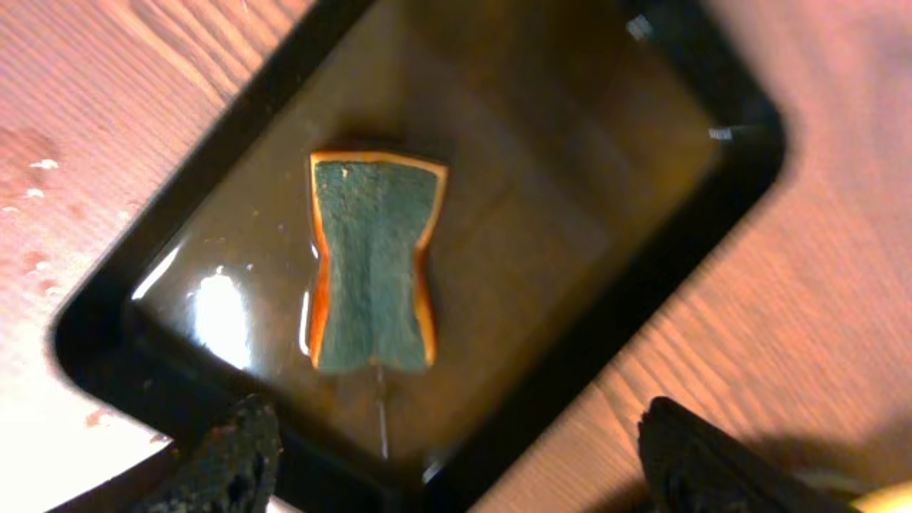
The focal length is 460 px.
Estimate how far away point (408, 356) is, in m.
0.204
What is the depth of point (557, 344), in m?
0.245
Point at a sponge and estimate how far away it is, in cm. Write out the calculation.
Position in the image: (375, 187)
Edge pixels: (376, 364), (378, 153)
Span in pixels = √((378 − 376)² + (364 − 153)²) = 211 px
Physical span ≈ 9.0 cm
Depth = focal length × physical span ÷ span in pixels = 460 × 9.0 ÷ 211 = 19.6 cm
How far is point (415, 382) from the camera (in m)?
0.238
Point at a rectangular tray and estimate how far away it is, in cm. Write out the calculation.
Position in the image: (403, 79)
Edge pixels: (256, 76), (589, 381)
Span in pixels = √((589 − 256)² + (381 − 76)²) = 452 px
Physical span ≈ 18.7 cm
Depth = focal length × physical span ÷ span in pixels = 460 × 18.7 ÷ 452 = 19.0 cm
